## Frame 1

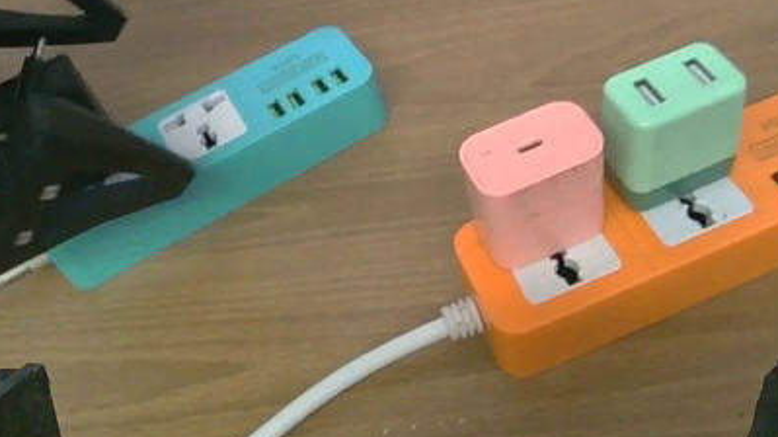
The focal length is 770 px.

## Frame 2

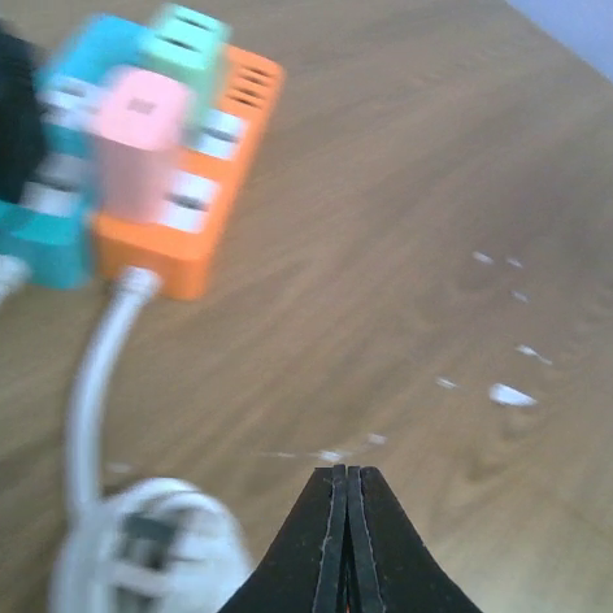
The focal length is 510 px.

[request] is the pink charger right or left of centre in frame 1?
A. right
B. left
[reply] A. right
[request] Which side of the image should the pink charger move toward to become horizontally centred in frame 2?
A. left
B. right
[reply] B. right
